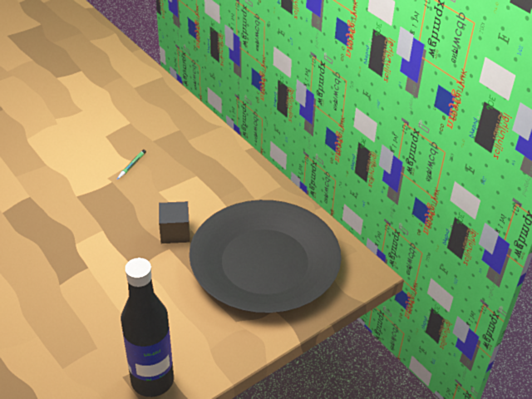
[INFO] direct distance the cube at <174, 222>–the plate at <264, 256>: 0.5 ft
[INFO] the bottle at <146, 333> z-depth: 3.4 ft
[INFO] viewer distance to the pen at <132, 163>: 4.8 ft
[INFO] depth to the plate at <264, 256>: 4.3 ft
[INFO] distance from camera to the point at <213, 184>: 4.7 ft
[INFO] camera distance the point at <330, 201> minus the cube at <174, 222>: 2.4 ft
[INFO] closer to viewer the point at <360, 21> vs the point at <128, 25>: the point at <360, 21>
